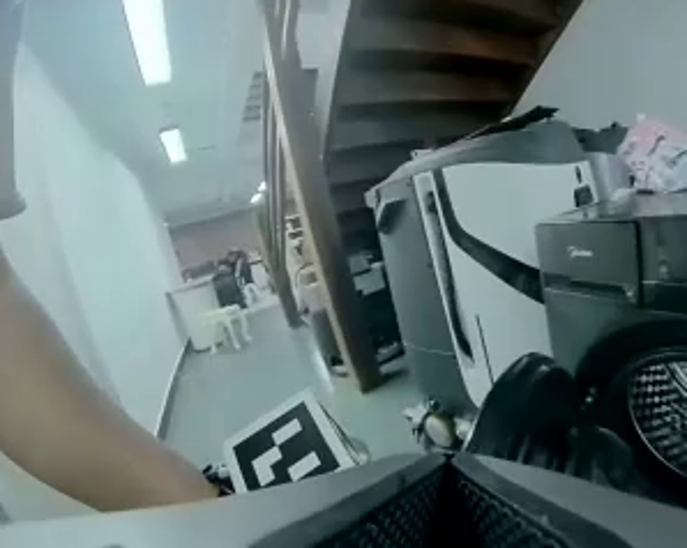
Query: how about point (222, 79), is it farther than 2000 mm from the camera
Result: Yes.
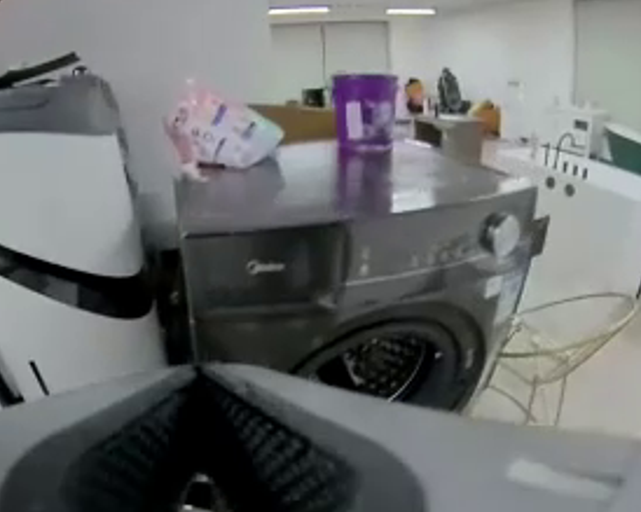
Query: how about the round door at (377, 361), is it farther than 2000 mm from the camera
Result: No.
